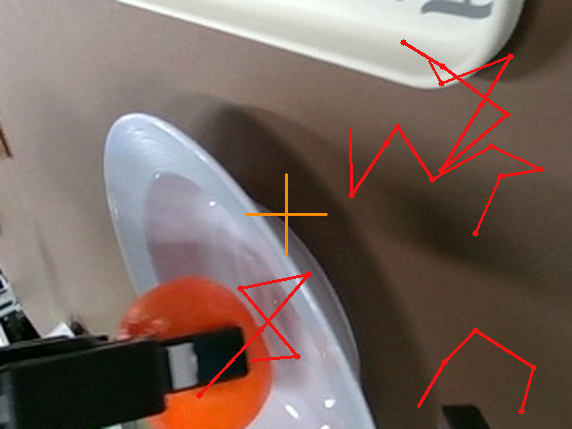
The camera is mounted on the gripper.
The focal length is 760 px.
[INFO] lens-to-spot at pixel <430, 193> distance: 232 mm
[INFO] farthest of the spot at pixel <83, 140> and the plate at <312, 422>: The spot at pixel <83, 140>
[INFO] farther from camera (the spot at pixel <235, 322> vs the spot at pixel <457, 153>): The spot at pixel <235, 322>
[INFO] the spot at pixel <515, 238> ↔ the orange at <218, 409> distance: 176 mm
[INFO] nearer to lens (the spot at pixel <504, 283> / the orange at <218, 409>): The spot at pixel <504, 283>
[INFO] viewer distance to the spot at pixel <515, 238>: 209 mm
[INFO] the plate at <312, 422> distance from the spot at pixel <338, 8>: 208 mm
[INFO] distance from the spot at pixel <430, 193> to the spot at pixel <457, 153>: 22 mm
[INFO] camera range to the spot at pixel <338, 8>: 225 mm
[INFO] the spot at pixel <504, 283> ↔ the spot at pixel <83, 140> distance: 392 mm
